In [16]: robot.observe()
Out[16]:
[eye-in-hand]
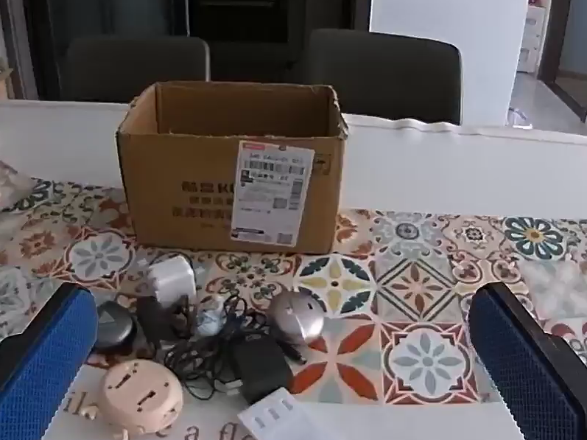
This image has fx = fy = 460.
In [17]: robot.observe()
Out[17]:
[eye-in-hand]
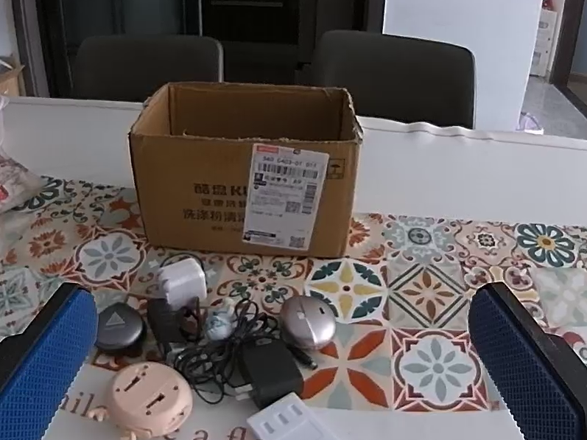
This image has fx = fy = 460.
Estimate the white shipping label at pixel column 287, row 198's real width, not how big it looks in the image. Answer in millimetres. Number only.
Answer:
74
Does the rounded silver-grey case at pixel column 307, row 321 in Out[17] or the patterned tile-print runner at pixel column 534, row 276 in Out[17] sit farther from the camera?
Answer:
patterned tile-print runner
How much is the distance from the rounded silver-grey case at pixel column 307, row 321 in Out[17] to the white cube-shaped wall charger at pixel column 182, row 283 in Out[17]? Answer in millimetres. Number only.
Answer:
126
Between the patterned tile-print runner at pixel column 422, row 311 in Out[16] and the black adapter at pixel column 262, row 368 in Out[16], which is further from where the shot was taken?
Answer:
patterned tile-print runner
